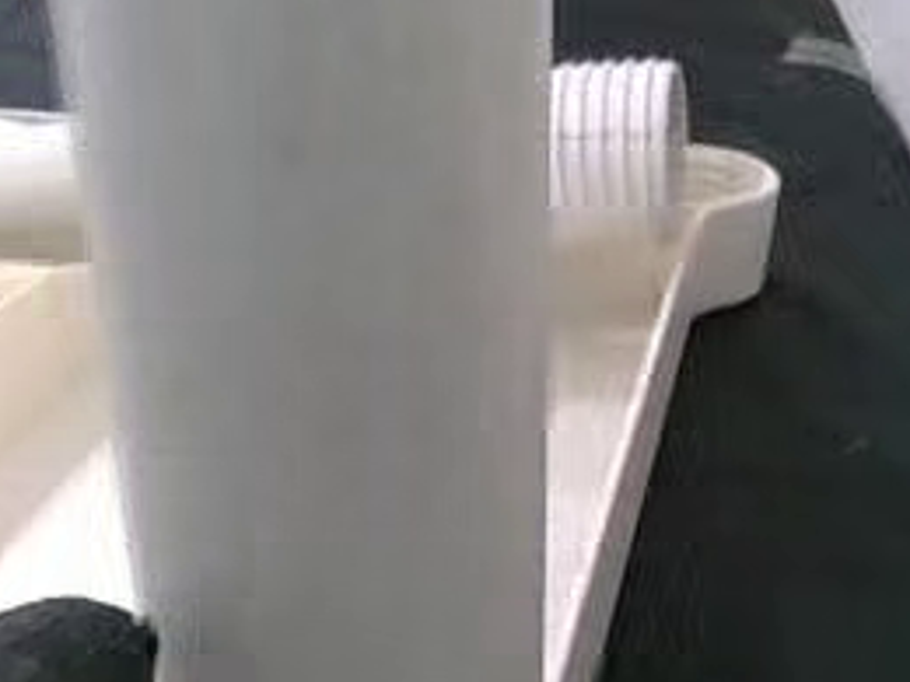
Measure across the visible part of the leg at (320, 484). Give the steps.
Physical size ≈ 3.0 cm
Edge pixels: (124, 493), (543, 475)
Size in pixels = √((543 − 124)² + (493 − 475)²) = 419 px
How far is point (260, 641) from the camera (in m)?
0.100
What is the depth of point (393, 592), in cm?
9.9
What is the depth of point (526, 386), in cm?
10.0
